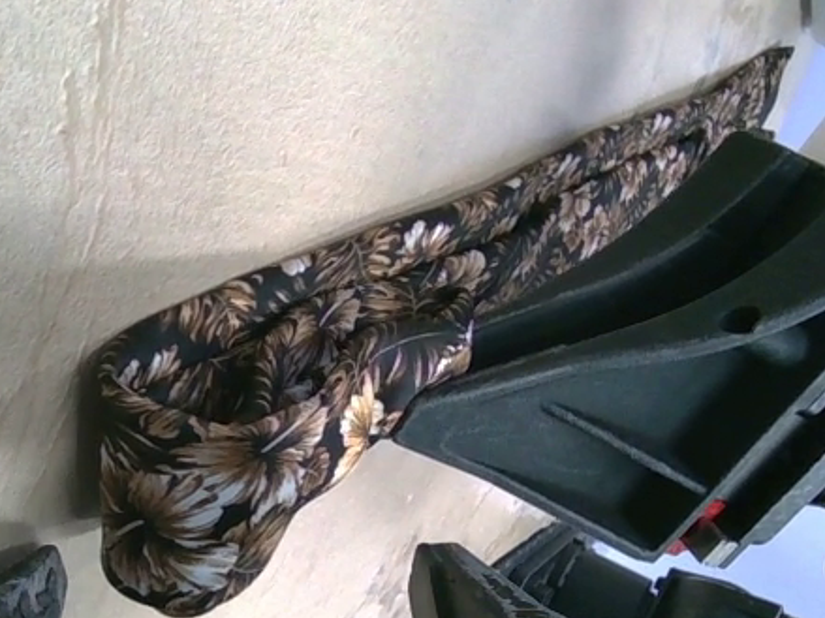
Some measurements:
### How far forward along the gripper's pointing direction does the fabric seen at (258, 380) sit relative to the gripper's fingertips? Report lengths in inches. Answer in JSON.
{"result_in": 1.2}

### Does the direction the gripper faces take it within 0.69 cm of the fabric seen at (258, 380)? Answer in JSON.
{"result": false}

